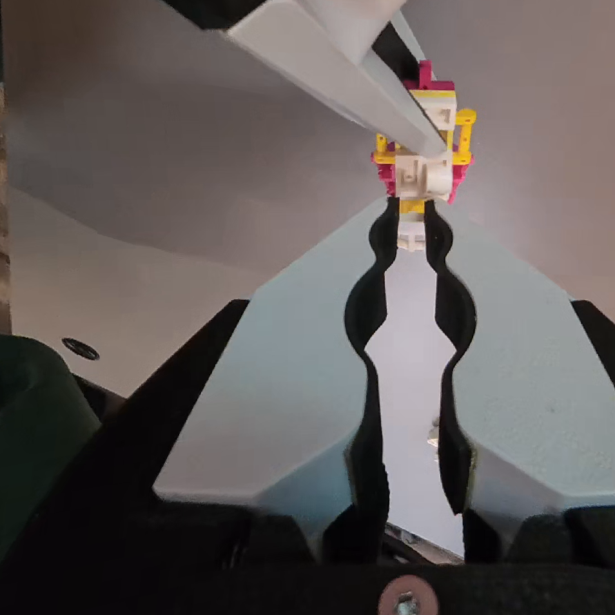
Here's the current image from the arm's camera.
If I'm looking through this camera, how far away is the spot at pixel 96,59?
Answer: Estimated at 9.4 inches.
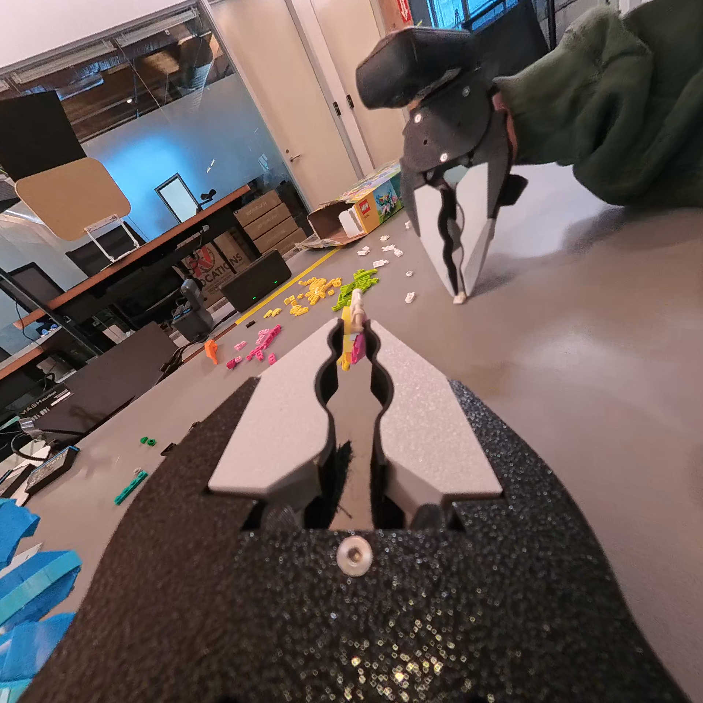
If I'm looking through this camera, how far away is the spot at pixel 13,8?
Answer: Estimated at 90.8 inches.
